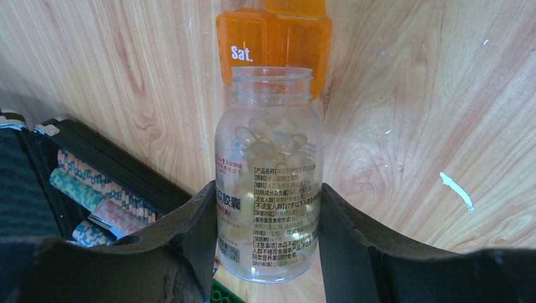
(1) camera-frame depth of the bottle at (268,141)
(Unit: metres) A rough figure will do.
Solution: approximately 0.11 m
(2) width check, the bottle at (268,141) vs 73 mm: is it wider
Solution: no
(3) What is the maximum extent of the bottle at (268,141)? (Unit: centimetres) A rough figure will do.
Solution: approximately 9 cm
